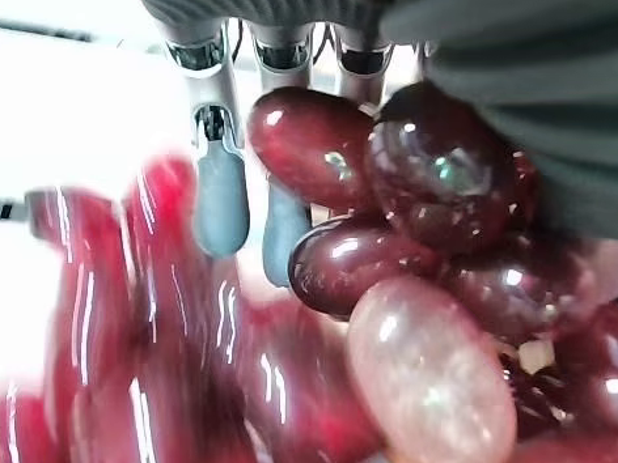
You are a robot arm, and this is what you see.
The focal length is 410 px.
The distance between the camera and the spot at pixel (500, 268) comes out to 6.1 cm.
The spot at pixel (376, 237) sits 7.6 cm from the camera.
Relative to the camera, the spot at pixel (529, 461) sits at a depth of 6.1 cm.
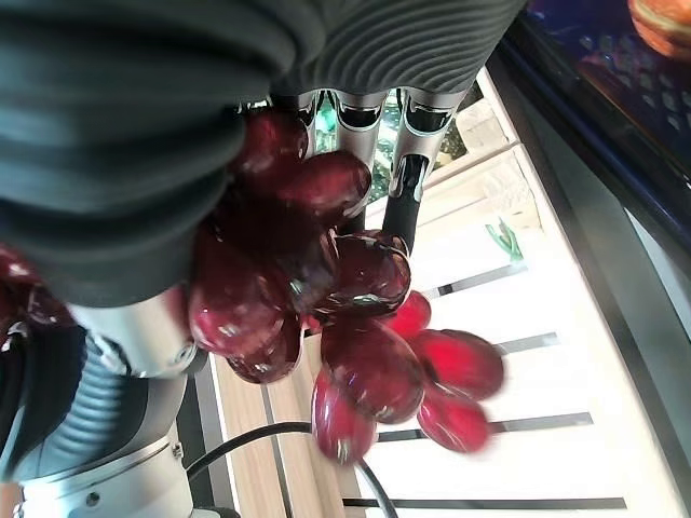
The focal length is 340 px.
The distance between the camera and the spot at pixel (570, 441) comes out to 32.3 cm.
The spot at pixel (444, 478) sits 39.5 cm from the camera.
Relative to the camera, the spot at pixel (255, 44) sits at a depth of 4.3 cm.
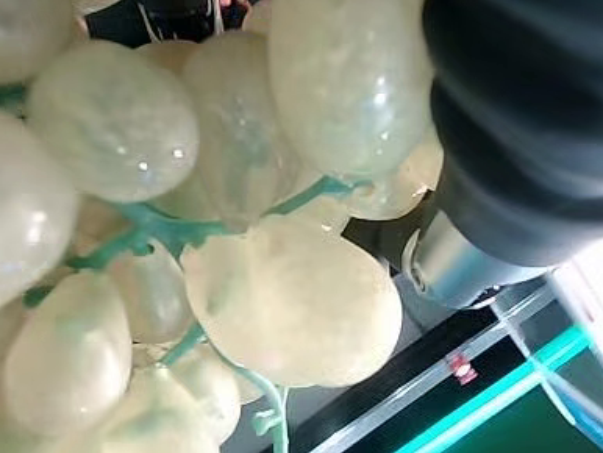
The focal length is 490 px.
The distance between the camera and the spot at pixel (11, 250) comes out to 7.4 cm.
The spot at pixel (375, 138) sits 7.6 cm from the camera.
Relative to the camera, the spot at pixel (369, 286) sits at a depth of 9.5 cm.
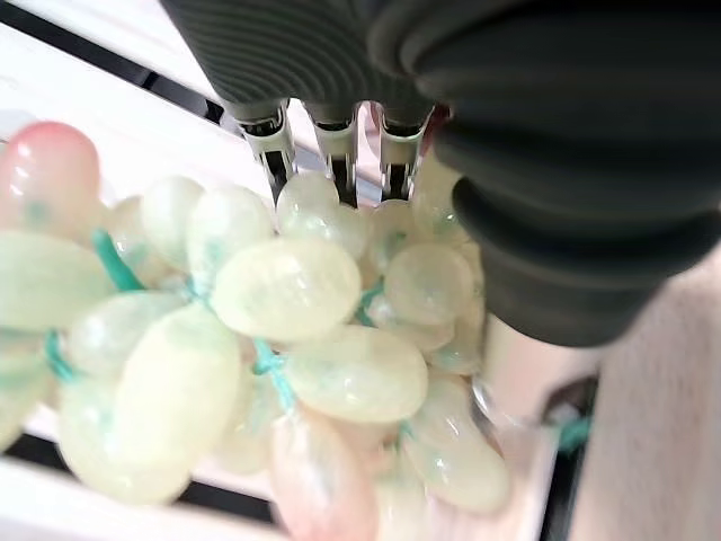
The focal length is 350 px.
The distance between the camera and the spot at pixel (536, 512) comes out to 9.3 cm.
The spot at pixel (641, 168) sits 4.1 cm from the camera.
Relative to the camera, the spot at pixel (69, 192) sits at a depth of 11.3 cm.
